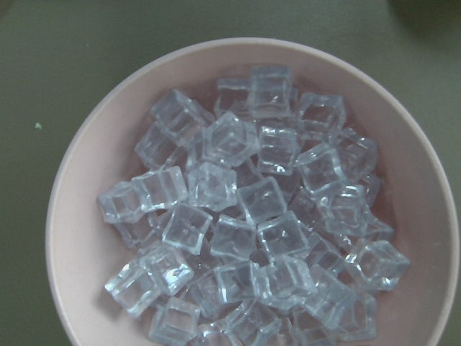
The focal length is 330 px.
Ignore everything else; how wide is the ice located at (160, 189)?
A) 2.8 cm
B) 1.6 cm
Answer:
A
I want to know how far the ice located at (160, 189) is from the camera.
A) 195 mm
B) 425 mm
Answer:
A
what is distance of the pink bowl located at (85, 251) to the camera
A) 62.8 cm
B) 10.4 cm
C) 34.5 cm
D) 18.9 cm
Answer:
D
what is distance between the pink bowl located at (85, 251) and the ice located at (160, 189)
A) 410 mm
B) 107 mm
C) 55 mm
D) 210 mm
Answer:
C
